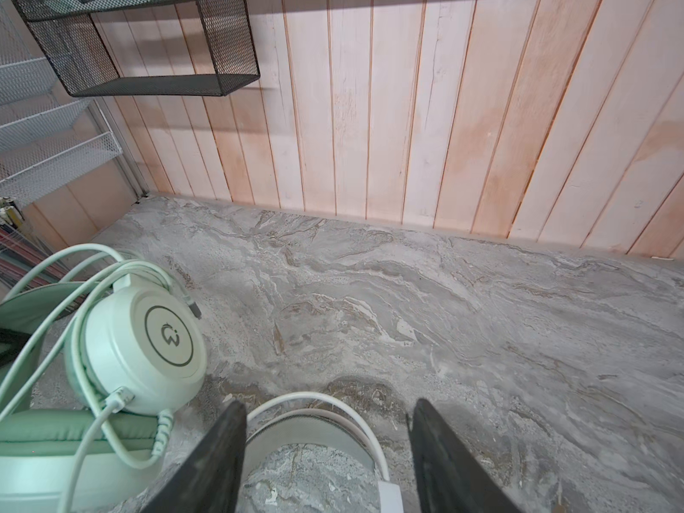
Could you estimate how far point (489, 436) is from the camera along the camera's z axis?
1.066ft

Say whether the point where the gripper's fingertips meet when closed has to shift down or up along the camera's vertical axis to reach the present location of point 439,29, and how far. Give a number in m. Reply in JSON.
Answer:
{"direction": "up", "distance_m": 0.355}

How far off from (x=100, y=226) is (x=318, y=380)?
2.292ft

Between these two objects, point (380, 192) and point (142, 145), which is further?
point (142, 145)

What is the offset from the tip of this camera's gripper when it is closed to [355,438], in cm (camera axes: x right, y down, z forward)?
(2.0, 13.7, 22.3)

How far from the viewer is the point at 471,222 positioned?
578mm

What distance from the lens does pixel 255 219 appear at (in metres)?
0.63

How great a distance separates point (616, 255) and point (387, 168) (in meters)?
0.41

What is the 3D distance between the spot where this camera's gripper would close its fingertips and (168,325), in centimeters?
18.5

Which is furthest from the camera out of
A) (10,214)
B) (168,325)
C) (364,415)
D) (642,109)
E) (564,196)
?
(564,196)

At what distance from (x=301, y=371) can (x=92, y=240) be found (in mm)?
571

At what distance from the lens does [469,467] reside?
0.219 feet

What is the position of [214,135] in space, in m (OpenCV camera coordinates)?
(-0.286, -0.252, 0.620)

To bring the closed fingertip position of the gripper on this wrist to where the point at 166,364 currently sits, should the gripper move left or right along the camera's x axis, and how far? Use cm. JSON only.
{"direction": "left", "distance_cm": 12.0}

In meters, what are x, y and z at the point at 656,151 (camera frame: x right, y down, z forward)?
(0.451, -0.142, 0.437)

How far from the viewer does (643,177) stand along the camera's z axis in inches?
18.09

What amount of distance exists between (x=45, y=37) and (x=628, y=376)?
0.95 metres

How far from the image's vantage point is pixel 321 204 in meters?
0.65

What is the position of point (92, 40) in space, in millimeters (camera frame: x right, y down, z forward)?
(-460, -373, 496)

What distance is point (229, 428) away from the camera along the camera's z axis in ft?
0.26

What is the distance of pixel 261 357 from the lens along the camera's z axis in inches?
15.65

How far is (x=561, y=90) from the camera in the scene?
423mm

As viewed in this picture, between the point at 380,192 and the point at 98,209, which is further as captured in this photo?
the point at 98,209

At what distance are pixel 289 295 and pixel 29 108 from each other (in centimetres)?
61.6

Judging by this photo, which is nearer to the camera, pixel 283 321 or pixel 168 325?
pixel 168 325

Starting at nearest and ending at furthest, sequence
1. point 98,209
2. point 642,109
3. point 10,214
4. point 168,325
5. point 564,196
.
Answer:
1. point 168,325
2. point 10,214
3. point 642,109
4. point 564,196
5. point 98,209
